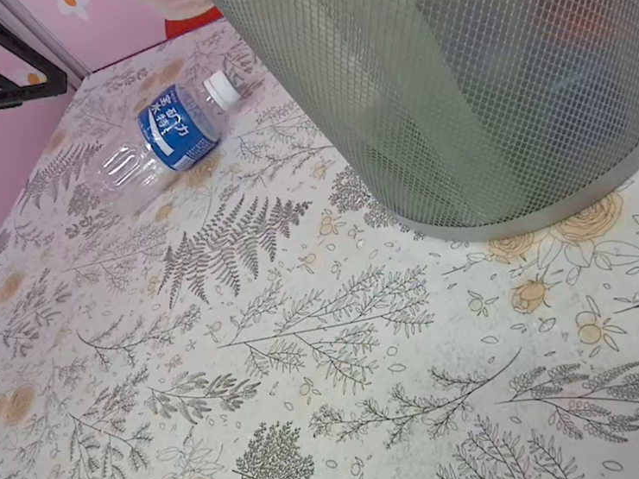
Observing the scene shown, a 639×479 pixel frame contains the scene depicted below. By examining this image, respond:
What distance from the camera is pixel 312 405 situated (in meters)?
0.352

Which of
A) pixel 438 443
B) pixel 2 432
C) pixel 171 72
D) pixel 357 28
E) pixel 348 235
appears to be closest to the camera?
pixel 357 28

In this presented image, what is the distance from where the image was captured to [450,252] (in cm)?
35.8

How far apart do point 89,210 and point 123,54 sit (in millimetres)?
328

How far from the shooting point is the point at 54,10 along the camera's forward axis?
34.12 inches

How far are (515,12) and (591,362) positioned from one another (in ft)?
0.510

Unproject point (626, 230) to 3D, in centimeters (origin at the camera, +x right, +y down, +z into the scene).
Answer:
(16.2, -0.4, 30.2)

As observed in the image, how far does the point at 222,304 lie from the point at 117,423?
118 millimetres

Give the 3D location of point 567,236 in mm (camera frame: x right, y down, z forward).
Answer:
(138, 0, 319)

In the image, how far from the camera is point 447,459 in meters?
0.287

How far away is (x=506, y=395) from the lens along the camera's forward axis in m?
0.289

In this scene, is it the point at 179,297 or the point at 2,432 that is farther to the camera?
the point at 2,432

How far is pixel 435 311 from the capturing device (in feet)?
1.113

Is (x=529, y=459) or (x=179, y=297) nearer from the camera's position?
(x=529, y=459)

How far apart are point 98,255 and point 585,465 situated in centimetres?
49.8

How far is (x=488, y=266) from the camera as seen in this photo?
33.7 cm

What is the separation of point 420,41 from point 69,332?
1.460 feet

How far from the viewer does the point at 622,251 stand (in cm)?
29.7

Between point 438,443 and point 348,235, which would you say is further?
point 348,235

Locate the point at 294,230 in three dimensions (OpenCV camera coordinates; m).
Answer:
(-0.018, -0.005, 0.450)

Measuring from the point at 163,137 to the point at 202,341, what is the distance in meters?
0.200

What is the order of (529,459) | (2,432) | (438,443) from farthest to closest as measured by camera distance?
1. (2,432)
2. (438,443)
3. (529,459)

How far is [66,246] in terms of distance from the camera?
2.135ft
